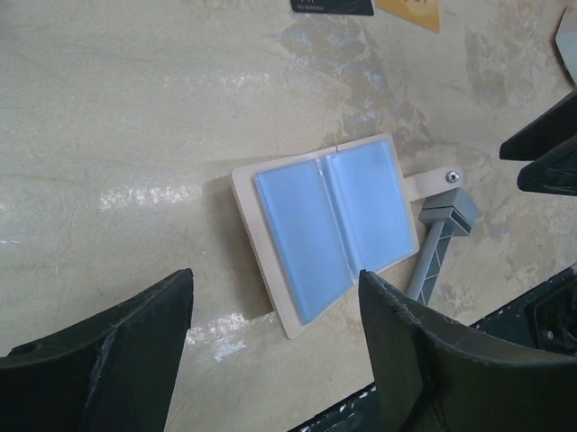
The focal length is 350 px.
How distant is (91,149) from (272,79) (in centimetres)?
12.4

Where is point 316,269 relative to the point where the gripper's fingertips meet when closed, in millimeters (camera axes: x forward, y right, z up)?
(79, 23, -8)

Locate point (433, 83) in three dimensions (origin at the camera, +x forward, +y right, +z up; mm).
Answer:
(332, 132, 129)

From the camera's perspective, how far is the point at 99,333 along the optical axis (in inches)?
3.19

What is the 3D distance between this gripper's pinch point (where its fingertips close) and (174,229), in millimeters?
84

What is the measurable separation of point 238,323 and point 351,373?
0.102 m

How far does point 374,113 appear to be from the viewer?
290mm

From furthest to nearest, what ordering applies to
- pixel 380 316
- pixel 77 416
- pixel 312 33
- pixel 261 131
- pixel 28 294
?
1. pixel 312 33
2. pixel 261 131
3. pixel 28 294
4. pixel 380 316
5. pixel 77 416

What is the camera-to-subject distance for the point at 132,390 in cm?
9.0

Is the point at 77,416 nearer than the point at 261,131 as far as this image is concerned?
Yes

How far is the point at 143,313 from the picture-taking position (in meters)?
0.097

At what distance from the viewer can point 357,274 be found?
0.844ft

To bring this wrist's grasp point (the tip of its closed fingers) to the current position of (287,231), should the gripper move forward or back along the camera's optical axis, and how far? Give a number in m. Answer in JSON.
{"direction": "forward", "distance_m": 0.067}

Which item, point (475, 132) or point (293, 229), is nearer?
point (293, 229)

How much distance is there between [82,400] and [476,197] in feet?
1.222

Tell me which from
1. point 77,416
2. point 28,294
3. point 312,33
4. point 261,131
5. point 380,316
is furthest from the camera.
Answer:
point 312,33

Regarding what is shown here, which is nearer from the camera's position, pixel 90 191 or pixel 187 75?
pixel 90 191

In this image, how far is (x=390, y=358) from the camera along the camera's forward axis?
102mm

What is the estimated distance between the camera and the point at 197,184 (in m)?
0.211

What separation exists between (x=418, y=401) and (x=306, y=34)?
254 mm

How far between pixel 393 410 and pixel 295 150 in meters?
0.183

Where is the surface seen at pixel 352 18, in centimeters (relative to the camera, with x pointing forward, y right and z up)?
(28.3, 4.7, 16.3)

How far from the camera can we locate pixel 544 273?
42.1 centimetres

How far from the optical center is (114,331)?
82 mm

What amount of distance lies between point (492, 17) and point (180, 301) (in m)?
0.457

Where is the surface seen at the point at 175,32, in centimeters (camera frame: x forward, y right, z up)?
(20.9, -7.2, 11.2)

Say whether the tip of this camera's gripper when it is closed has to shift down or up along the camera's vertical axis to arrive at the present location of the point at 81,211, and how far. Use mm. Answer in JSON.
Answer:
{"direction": "up", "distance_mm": 28}
